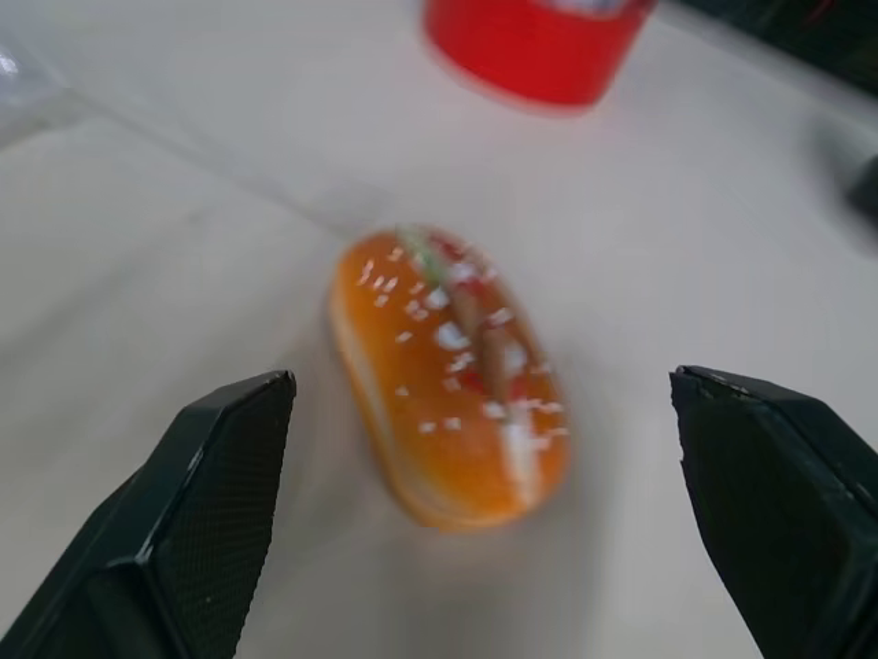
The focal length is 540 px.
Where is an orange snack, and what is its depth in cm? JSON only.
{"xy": [456, 387], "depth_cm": 12.0}
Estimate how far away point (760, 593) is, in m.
0.070
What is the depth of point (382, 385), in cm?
12.4
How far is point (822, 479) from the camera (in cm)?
6.2
